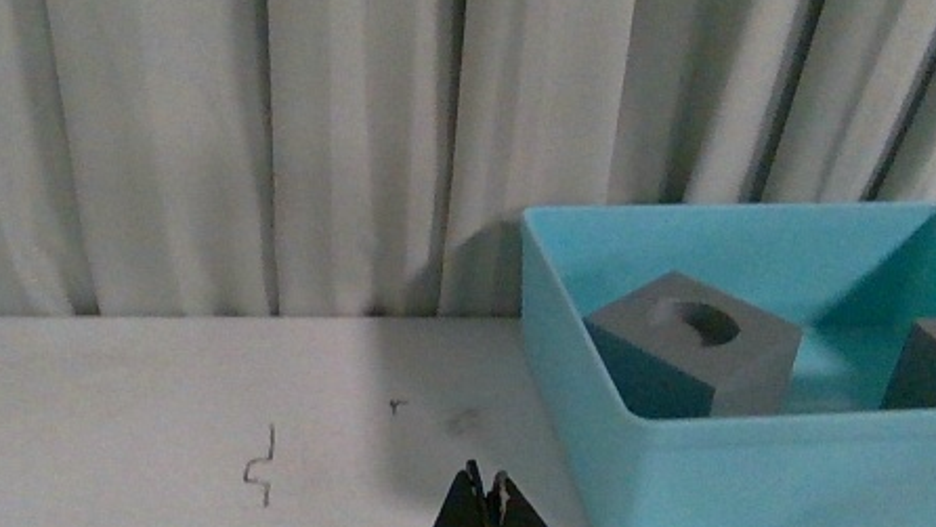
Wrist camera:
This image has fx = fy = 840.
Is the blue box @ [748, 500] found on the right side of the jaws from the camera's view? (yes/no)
Yes

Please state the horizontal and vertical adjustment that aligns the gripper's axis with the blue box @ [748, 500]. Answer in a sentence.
Move the gripper 0.165 m right and 0.216 m down.

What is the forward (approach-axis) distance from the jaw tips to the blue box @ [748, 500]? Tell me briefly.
0.224 m.

